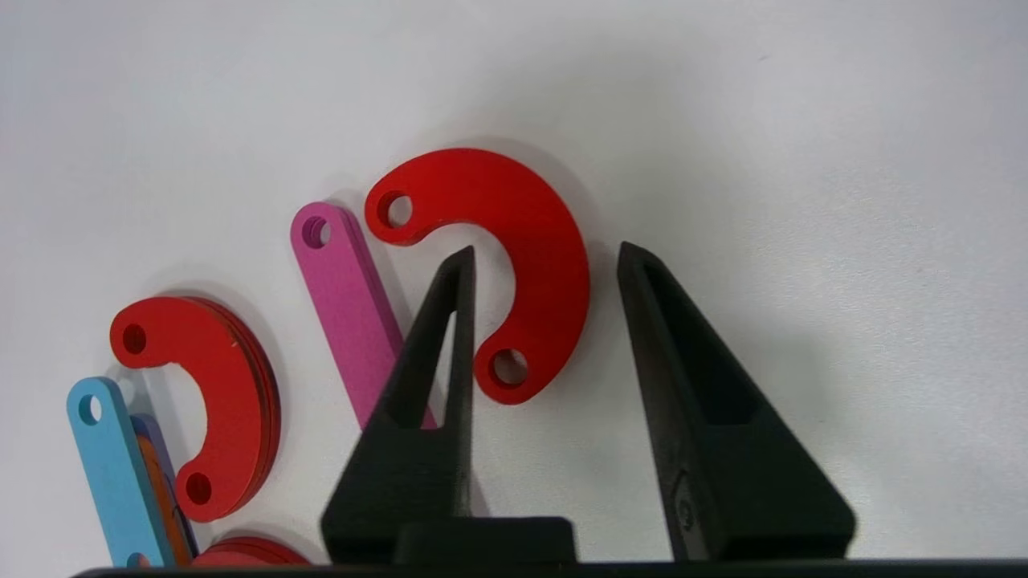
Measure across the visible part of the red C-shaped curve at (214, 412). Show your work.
Actual size ≈ 6.3 cm
Endpoints: (164, 297), (251, 496)
Apparent size = √((251 − 164)² + (496 − 297)²) = 217 px
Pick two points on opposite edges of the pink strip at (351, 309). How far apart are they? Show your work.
Actual size ≈ 1.9 cm
Endpoints: (320, 321), (386, 296)
Apparent size = √((386 − 320)² + (321 − 296)²) = 71 px
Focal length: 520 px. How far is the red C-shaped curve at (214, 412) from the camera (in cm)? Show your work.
Depth = focal length × actual size ÷ apparent size = 520 × 6.3 ÷ 217 = 15.1 cm
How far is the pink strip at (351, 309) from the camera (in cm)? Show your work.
Depth = focal length × actual size ÷ apparent size = 520 × 1.9 ÷ 71 = 13.9 cm
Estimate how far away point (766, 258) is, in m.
0.111
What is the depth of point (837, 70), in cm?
10.7
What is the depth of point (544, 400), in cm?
12.6
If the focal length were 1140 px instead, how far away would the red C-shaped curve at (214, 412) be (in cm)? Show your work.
Depth = focal length × actual size ÷ apparent size = 1140 × 6.3 ÷ 217 = 33.1 cm
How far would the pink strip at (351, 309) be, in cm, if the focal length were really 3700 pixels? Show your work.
Depth = focal length × actual size ÷ apparent size = 3700 × 1.9 ÷ 71 = 99.0 cm
